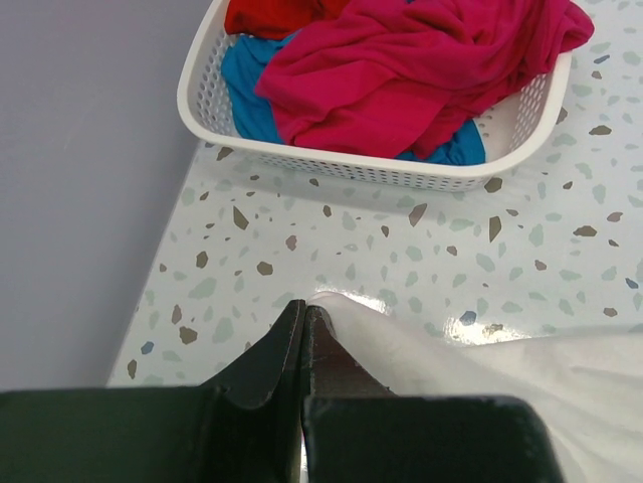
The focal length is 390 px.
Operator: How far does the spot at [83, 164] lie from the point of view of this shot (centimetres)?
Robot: Approximately 38.0 cm
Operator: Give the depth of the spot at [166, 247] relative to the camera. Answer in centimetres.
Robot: Approximately 44.7 cm
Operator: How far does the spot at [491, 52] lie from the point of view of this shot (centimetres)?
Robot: Approximately 31.0 cm
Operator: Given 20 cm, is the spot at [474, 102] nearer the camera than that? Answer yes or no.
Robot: No
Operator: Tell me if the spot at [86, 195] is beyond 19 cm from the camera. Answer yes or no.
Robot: Yes
